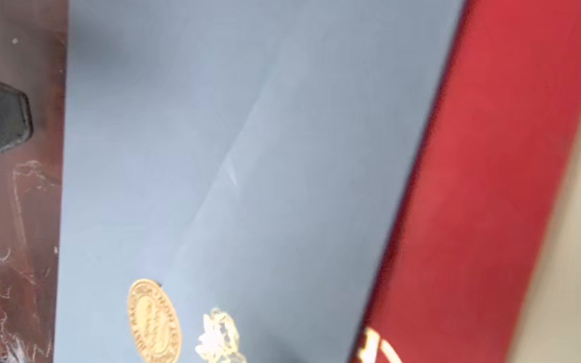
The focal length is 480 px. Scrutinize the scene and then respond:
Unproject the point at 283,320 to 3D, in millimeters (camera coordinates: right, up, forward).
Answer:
(-2, -29, 106)

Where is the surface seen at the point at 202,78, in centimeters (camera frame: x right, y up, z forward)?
(-2.1, 2.2, 11.0)

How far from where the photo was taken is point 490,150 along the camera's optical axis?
0.076 m

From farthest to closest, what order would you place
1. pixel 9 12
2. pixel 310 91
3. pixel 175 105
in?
pixel 9 12 → pixel 175 105 → pixel 310 91

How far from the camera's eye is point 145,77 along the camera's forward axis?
0.398 feet

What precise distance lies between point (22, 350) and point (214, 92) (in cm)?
16.7

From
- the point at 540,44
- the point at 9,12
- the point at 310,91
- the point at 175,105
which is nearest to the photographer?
the point at 540,44

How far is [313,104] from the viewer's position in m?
0.094

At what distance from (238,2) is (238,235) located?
4.8 cm

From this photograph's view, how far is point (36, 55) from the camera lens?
15.4cm

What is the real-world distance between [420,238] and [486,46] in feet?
0.100

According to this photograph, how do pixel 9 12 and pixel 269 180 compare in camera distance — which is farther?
pixel 9 12

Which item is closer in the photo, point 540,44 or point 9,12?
point 540,44

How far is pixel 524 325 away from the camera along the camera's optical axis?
8.0 centimetres

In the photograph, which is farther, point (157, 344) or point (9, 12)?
point (9, 12)

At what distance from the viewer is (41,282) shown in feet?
0.594

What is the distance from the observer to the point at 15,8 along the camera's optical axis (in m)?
0.157

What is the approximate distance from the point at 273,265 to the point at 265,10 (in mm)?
50

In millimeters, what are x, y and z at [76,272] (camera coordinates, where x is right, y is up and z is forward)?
(-75, -30, 159)

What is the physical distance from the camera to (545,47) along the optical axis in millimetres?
70

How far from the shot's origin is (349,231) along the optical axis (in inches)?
3.65

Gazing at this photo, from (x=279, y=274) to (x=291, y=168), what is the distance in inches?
0.89

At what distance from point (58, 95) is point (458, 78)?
12.6cm
